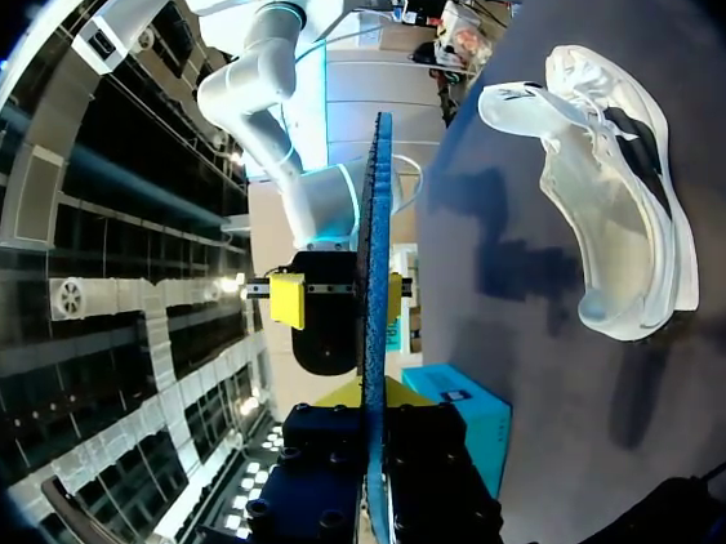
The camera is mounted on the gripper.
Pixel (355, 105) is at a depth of 7 ft.
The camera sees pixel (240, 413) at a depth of 19 ft.
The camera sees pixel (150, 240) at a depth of 12 ft.
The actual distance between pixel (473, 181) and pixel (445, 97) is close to 8 ft.
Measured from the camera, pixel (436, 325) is 3 ft away.
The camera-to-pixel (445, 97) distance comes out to 7 ft.
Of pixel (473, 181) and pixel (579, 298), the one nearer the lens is pixel (579, 298).
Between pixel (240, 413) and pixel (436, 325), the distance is 23 ft.
